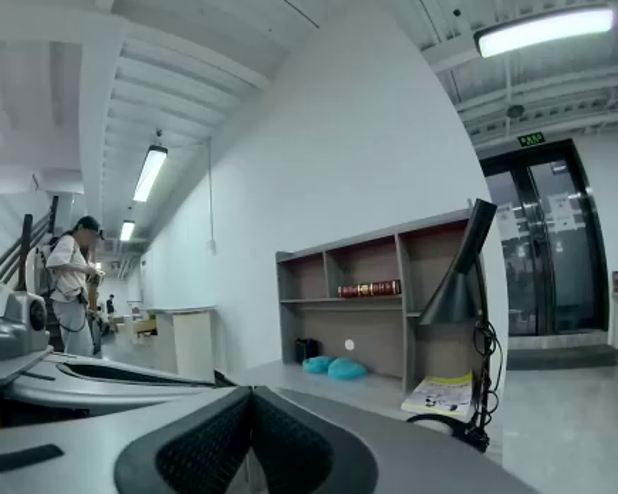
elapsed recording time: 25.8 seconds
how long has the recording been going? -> it's been going for 25.8 seconds.
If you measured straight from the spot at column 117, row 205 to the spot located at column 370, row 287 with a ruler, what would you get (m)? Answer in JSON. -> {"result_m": 4.15}
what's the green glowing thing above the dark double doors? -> it's a lit sign, which looks like an exit sign.
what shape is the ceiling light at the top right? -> it's a long, thin rectangle.
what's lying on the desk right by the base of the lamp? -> a magazine or booklet with a yellow edge is lying next to the lamp's base.
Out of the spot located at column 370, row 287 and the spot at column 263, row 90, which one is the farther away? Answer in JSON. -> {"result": "spot at column 263, row 90"}
